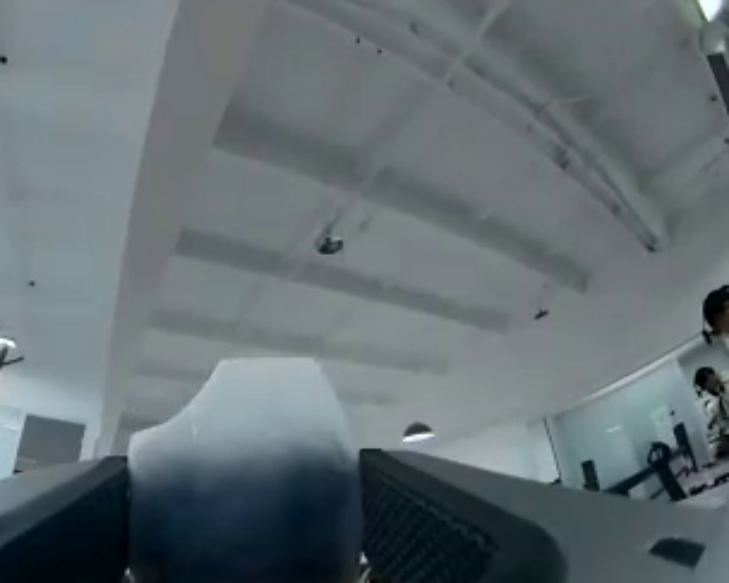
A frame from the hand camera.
(1) Which one's further back, the spot at (243, 241) or the spot at (502, 8)?
Solution: The spot at (243, 241).
(2) Camera distance of the spot at (526, 406)?
Solution: 7.39 m.
(3) What distance separates the spot at (229, 149) from the camera?
Solution: 2.59 m.
